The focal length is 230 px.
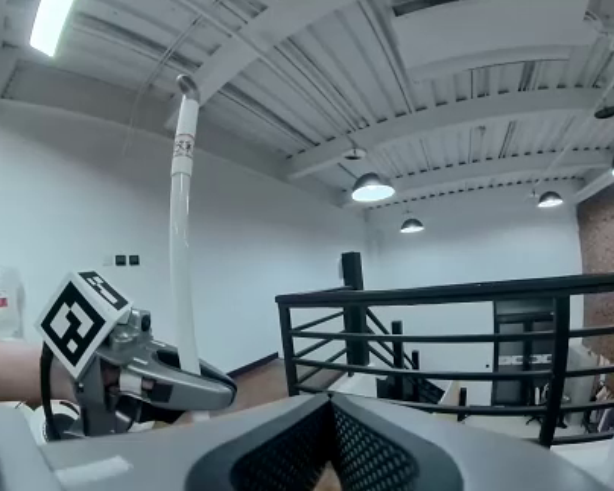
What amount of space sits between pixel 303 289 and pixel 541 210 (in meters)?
5.591

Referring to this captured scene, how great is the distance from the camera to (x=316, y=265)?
397.9 centimetres

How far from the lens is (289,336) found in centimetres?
133.1

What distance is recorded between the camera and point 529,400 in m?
3.069

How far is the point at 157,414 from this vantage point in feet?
0.569

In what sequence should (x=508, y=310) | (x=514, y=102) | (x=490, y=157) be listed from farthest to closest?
(x=508, y=310)
(x=490, y=157)
(x=514, y=102)

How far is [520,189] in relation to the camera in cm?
400.9

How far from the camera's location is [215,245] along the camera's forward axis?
98.38 inches

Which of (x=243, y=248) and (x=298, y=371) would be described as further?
(x=243, y=248)

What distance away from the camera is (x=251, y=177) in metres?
3.017

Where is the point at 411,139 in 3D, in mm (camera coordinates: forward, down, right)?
(2563, -1340, 1232)

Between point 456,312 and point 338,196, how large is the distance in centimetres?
387.2

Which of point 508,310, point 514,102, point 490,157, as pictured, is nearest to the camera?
point 514,102

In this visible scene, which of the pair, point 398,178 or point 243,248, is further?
point 398,178

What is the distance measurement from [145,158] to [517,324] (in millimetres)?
7441

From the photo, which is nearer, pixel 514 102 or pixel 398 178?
pixel 514 102

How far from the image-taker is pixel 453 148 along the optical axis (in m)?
3.165

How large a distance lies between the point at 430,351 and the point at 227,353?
480.8cm

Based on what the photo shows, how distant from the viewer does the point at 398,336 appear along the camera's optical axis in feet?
3.119

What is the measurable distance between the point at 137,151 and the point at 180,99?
0.613 metres

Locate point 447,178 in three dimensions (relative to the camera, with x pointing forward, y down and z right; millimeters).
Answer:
(3762, -1314, 2547)

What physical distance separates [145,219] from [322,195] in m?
3.089

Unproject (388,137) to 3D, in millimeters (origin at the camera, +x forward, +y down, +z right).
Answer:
(2634, -1352, 962)
